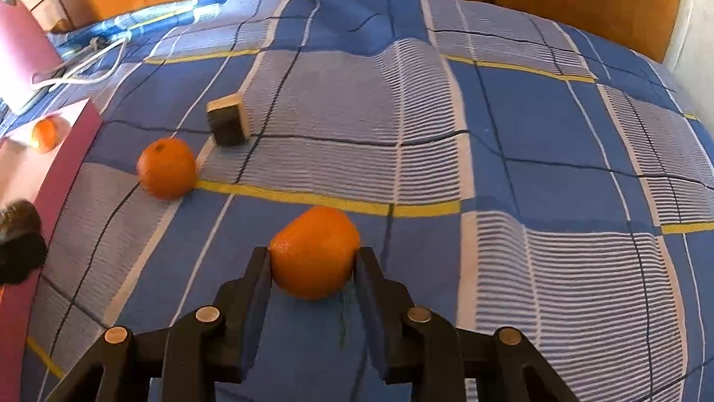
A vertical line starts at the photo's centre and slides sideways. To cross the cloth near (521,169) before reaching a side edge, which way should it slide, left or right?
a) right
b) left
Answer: a) right
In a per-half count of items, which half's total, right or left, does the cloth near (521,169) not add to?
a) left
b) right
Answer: a) left
